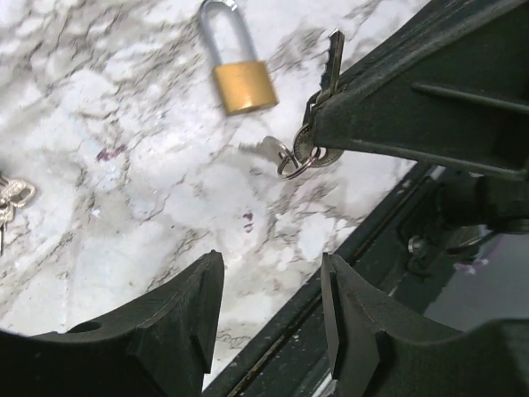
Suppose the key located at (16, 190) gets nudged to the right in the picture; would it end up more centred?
yes
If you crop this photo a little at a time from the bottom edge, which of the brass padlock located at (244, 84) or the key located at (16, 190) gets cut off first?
the key
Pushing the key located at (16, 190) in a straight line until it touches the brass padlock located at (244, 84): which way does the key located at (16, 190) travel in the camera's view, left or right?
right
